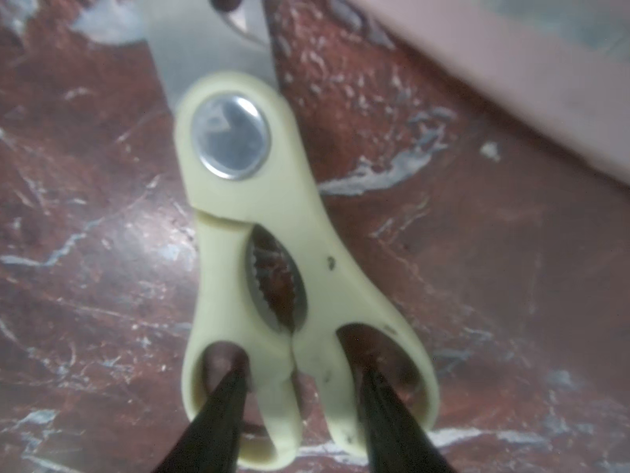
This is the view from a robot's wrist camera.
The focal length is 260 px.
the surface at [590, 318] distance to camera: 0.088 m.
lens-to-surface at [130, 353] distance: 0.090 m.
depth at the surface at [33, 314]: 0.082 m.
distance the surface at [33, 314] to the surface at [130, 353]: 0.032 m.
